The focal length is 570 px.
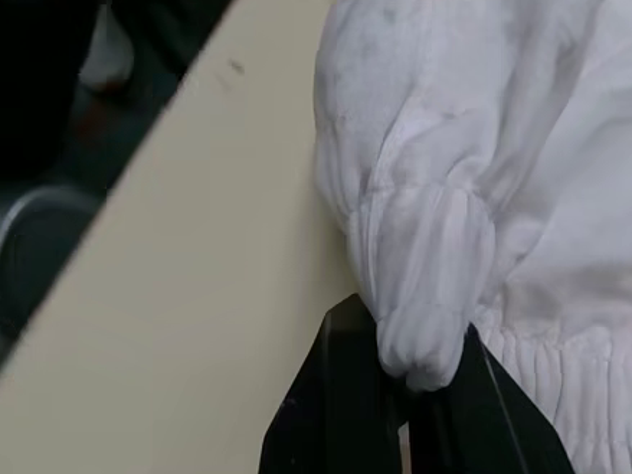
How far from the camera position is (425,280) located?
0.07 m

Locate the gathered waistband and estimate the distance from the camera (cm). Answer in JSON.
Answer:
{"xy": [429, 274], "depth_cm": 6.7}

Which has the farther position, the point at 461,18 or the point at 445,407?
the point at 461,18

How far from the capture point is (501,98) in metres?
0.09

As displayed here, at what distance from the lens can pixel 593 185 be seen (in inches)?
4.21

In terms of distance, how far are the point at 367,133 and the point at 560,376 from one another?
54 mm

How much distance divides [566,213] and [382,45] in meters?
0.05

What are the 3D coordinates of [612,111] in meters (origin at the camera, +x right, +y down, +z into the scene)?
(0.060, -0.025, 0.114)

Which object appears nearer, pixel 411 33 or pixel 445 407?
pixel 445 407

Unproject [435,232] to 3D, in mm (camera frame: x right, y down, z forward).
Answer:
(14, 0, 68)

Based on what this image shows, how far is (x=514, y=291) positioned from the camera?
99 mm

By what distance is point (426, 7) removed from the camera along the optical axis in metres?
0.09

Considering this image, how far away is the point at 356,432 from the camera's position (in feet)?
0.20

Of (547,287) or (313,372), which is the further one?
(547,287)

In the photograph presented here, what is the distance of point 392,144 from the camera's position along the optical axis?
0.08 metres

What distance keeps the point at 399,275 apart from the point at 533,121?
0.133 feet

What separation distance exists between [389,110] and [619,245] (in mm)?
51

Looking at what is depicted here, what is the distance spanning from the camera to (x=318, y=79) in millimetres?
95
